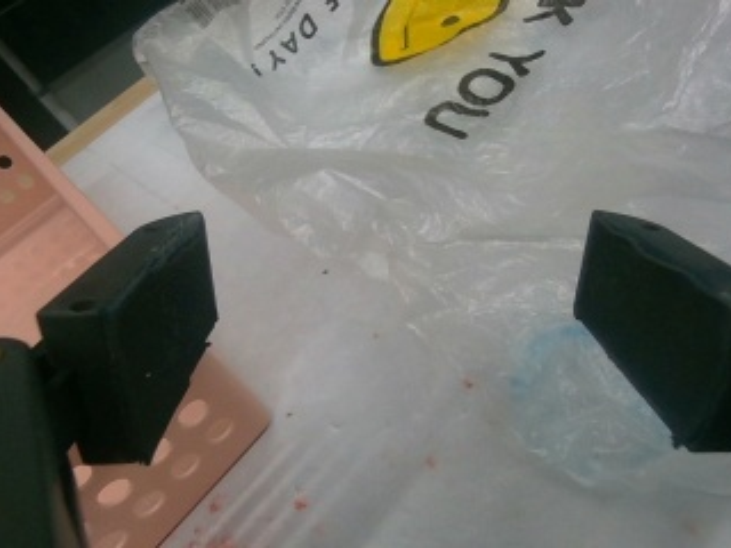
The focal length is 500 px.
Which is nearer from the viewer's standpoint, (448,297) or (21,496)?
(21,496)

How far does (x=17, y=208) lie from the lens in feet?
1.074

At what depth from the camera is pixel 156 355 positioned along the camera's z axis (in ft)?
0.270

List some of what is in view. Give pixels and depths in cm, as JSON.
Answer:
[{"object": "bag", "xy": [480, 172], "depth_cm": 23.0}]

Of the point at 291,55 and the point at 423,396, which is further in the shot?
the point at 291,55

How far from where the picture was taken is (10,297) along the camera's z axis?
29.0 centimetres

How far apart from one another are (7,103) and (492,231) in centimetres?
161.5

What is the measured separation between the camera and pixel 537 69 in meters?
0.262

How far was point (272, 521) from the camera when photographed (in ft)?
0.537

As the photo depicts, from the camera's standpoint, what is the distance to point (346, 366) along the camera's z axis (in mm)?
191

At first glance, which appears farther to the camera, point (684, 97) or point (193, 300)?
point (684, 97)

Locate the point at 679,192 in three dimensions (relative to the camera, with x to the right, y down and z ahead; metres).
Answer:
(0.121, -0.031, 0.188)

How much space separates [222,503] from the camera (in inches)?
6.80

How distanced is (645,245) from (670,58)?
199mm

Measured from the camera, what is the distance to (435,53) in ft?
0.986

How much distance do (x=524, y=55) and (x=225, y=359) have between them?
0.224 meters

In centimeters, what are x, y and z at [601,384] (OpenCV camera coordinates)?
(7.5, 3.5, 15.6)

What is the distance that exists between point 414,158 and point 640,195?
10.5 centimetres
